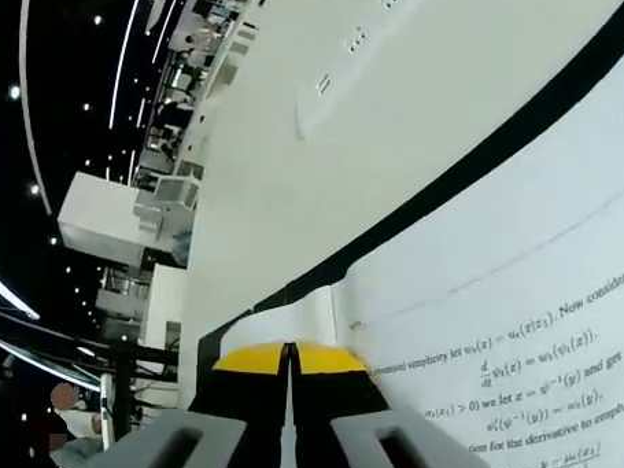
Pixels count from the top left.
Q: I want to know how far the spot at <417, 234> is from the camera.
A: 89 millimetres
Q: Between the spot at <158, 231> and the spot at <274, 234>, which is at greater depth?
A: the spot at <158, 231>
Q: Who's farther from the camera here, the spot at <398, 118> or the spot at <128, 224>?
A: the spot at <128, 224>
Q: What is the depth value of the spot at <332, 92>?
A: 187 millimetres
